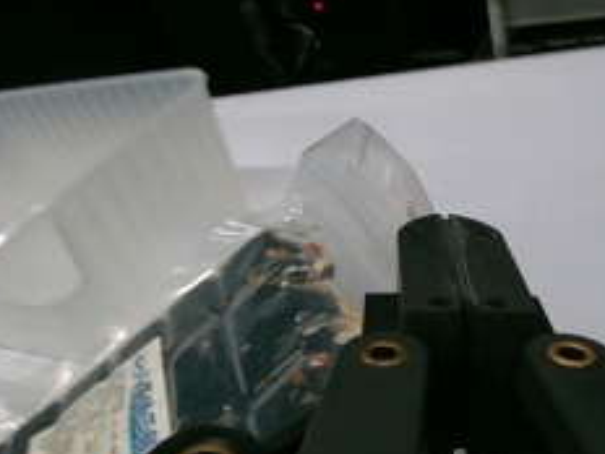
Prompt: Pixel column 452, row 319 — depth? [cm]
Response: 8 cm.

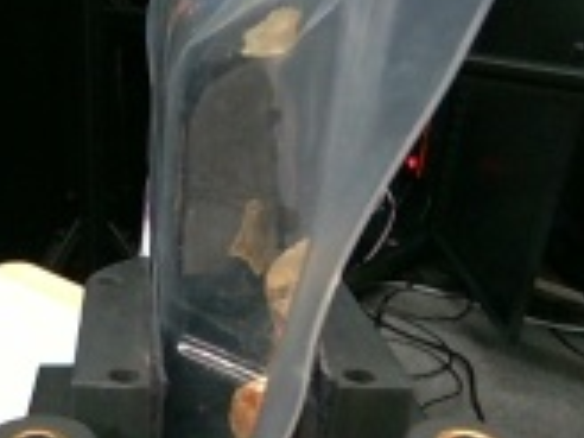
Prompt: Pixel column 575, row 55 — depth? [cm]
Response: 141 cm.

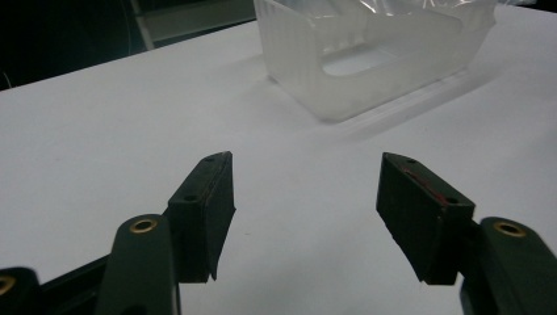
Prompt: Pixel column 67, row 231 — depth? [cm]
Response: 20 cm.

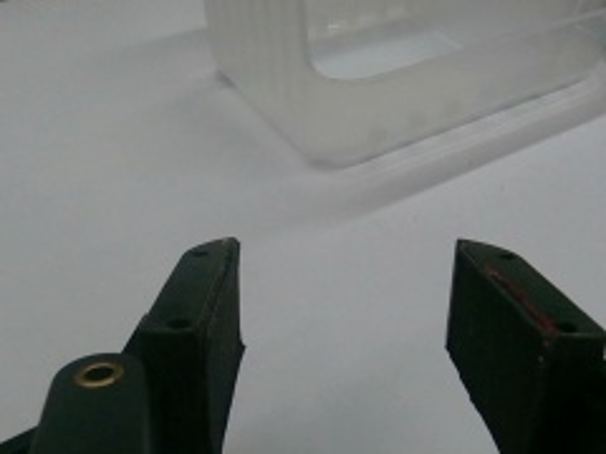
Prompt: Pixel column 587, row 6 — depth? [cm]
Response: 34 cm.

